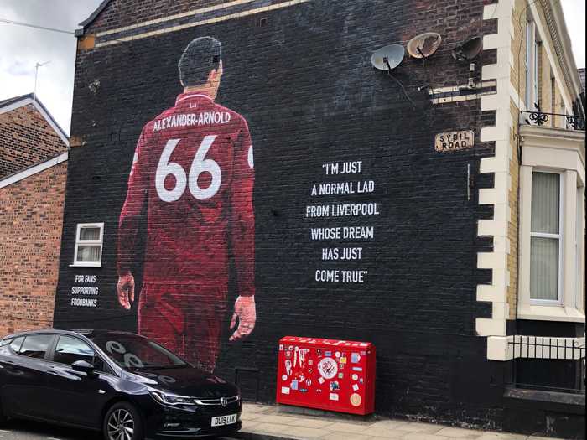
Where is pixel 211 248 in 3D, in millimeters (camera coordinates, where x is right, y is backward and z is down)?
(-1558, -12922, 543)

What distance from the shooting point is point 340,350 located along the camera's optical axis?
1064 cm

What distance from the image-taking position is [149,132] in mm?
14039

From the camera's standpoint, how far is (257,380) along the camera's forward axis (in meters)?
12.1

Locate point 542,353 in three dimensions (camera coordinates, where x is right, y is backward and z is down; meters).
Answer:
(3.84, -10.44, 2.05)

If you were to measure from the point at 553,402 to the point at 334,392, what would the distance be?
3.20 metres

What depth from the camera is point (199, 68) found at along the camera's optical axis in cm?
1369

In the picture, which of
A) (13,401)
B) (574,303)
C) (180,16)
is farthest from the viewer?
(180,16)

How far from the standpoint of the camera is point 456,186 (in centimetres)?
1074

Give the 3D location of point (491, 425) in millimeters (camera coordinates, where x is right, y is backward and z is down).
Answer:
(2906, -9938, 3010)

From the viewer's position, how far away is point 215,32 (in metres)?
13.6

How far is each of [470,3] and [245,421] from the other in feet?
24.8

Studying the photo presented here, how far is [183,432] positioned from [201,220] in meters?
5.46

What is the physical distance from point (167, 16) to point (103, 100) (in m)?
2.31

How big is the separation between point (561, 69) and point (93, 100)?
1089 centimetres

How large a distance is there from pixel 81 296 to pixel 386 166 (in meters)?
7.18

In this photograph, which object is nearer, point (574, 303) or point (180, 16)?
point (574, 303)

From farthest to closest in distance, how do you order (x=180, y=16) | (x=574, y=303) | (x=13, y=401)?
(x=180, y=16) → (x=574, y=303) → (x=13, y=401)

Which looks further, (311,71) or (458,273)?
(311,71)

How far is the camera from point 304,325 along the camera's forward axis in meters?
11.8

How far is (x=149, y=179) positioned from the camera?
1383 centimetres

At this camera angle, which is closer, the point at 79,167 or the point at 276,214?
the point at 276,214

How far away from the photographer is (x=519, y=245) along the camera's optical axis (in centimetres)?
1088
